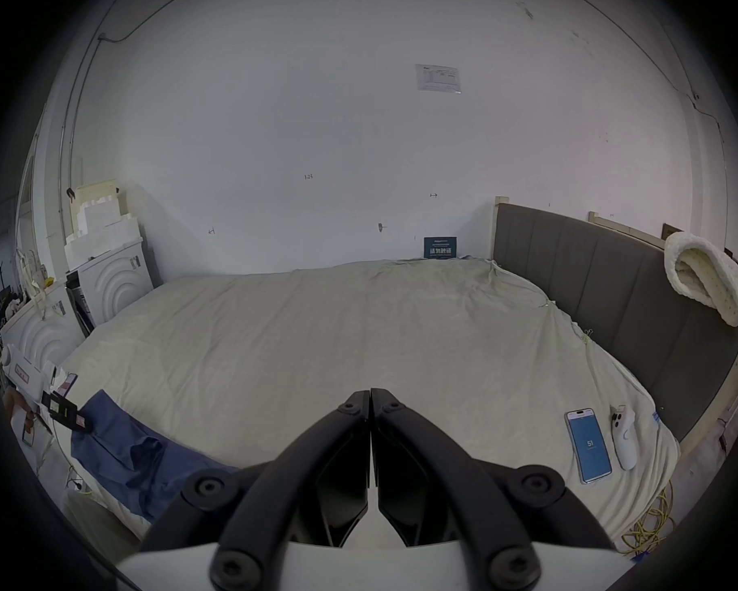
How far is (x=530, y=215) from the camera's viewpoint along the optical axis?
0.70m

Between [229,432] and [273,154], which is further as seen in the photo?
[273,154]

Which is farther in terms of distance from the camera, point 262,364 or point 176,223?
point 176,223

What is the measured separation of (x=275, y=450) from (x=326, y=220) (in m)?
1.02

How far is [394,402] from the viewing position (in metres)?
0.09

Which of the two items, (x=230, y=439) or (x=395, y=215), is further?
(x=395, y=215)

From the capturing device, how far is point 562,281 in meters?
0.55

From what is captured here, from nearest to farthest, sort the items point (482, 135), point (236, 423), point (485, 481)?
point (485, 481) < point (236, 423) < point (482, 135)

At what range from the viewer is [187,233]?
1.12 meters

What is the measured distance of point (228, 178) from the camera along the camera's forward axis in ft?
3.27

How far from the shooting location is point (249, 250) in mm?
1173

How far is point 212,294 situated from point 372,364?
858 mm

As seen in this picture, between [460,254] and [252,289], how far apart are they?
3.451ft

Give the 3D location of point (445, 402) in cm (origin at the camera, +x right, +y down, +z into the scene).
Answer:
(14.1, 19.9, 38.6)

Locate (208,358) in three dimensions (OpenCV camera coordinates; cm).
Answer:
(-43.3, 17.1, 51.1)

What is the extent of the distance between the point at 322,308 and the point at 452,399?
19.28 inches

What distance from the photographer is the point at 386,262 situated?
1091 millimetres

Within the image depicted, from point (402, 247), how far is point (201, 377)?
1.03 metres

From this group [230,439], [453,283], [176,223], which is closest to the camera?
[230,439]

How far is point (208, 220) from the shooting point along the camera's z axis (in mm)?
1095

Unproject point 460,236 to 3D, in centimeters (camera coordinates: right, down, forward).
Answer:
(48.2, -31.2, 112.7)

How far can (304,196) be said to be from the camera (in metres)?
1.05

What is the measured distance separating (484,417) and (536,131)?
1.43 metres
